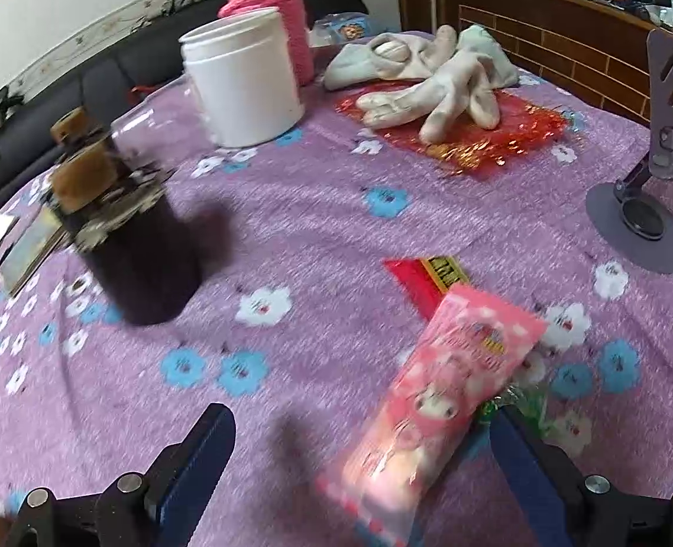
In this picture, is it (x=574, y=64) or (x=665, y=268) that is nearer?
(x=665, y=268)

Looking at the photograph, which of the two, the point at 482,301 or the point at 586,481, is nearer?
the point at 586,481

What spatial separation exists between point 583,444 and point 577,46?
89.6 centimetres

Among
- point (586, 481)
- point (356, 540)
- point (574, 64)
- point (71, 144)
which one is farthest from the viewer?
point (574, 64)

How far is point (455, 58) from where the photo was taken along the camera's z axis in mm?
234

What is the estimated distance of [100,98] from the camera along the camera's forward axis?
0.926m

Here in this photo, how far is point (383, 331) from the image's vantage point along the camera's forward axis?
154 mm

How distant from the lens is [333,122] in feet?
0.932

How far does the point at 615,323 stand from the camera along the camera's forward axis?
0.130 meters

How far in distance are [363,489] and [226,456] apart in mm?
44

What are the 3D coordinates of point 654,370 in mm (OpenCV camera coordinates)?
(143, 40, 112)

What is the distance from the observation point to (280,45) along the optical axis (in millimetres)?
240

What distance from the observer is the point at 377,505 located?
0.095 meters

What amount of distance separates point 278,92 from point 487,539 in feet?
1.003

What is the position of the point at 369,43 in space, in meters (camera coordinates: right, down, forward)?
(0.026, -0.208, 0.280)

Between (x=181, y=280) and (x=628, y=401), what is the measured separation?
0.721 feet

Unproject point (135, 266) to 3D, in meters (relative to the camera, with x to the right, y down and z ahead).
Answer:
(-0.096, -0.005, 0.155)

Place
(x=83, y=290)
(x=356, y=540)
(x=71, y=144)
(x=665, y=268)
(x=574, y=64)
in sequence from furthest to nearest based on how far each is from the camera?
(x=574, y=64)
(x=71, y=144)
(x=83, y=290)
(x=665, y=268)
(x=356, y=540)

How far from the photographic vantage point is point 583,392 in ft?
0.388

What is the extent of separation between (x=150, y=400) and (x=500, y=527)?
158mm

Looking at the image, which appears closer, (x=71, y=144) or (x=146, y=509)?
(x=146, y=509)

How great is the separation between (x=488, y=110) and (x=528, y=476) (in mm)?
248

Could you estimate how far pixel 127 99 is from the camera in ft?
3.156
